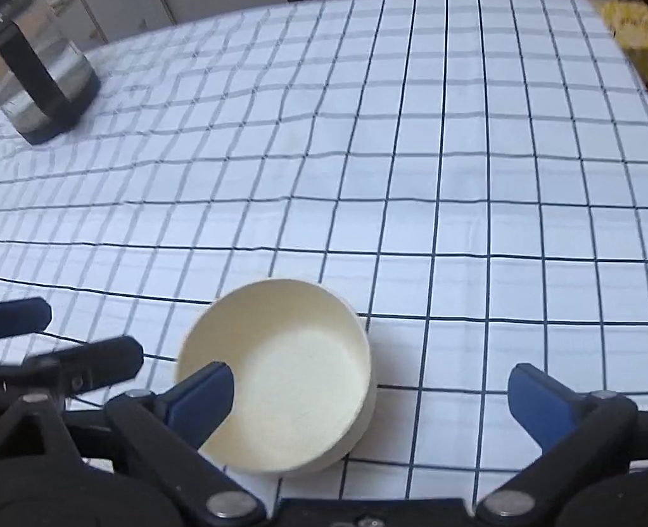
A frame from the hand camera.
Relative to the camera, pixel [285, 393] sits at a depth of 0.294m.
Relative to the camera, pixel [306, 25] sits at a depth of 0.515m.
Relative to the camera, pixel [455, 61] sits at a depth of 0.421m.
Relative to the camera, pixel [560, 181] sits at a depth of 0.323m.
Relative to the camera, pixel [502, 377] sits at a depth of 0.264m.
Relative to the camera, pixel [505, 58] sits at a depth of 0.408m.
